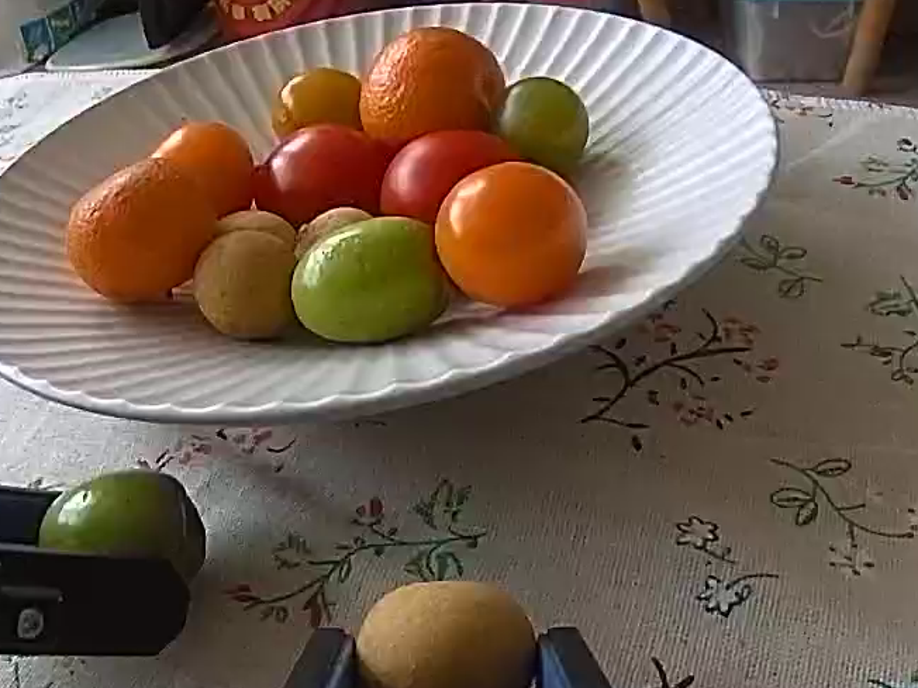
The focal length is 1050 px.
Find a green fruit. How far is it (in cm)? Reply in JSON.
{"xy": [116, 512], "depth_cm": 18.3}
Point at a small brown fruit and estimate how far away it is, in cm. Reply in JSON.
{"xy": [444, 657], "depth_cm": 12.7}
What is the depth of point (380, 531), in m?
0.207
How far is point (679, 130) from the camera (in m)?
0.255
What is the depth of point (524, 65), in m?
0.305
